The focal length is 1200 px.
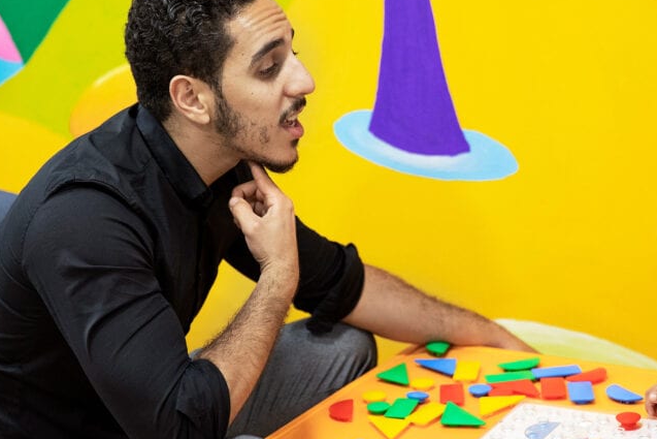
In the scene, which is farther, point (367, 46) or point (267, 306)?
point (367, 46)

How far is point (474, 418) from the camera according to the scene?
1685mm

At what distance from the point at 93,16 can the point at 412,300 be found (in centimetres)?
100

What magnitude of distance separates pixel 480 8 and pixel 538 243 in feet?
1.39

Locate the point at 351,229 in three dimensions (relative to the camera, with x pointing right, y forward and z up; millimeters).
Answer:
(45, 2338, -20)

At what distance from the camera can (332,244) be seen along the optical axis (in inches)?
77.7

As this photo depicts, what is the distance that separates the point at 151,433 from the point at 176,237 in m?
0.31

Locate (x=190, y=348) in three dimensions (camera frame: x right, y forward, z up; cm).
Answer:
(-30, 262, -28)

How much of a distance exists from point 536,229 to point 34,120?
47.5 inches

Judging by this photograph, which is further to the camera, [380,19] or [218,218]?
[380,19]

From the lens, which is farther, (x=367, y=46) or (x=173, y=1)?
(x=367, y=46)

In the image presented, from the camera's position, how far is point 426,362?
1910mm

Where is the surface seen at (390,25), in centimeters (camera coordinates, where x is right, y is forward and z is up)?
(11, 218, 35)

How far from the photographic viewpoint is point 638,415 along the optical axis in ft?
5.34

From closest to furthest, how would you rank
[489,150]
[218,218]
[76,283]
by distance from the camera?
[76,283] < [218,218] < [489,150]

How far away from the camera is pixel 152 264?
1597 millimetres

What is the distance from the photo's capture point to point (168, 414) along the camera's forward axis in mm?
1463

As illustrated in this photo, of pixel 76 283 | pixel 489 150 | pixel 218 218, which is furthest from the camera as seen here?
pixel 489 150

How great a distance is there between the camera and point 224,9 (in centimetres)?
167

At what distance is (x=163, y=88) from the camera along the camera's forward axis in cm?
171

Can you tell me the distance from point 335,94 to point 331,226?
0.27 meters

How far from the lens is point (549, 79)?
2.03 metres

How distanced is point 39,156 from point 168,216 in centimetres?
116
